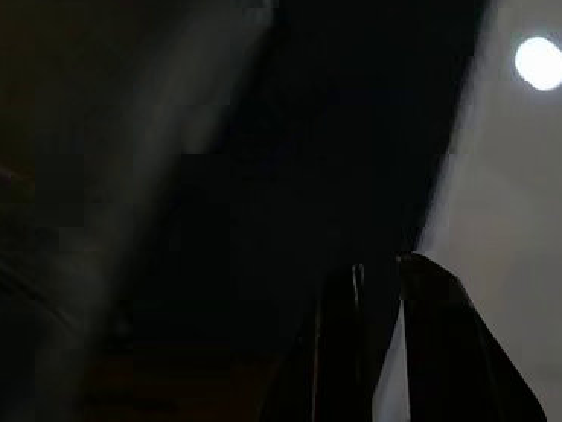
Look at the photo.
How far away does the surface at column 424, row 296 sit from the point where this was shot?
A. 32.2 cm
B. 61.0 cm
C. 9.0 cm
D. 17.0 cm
C.
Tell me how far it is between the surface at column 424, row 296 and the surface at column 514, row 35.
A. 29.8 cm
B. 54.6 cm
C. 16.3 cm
B.
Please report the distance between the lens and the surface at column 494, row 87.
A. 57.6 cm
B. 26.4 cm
A.
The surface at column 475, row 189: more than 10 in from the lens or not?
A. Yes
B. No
A.
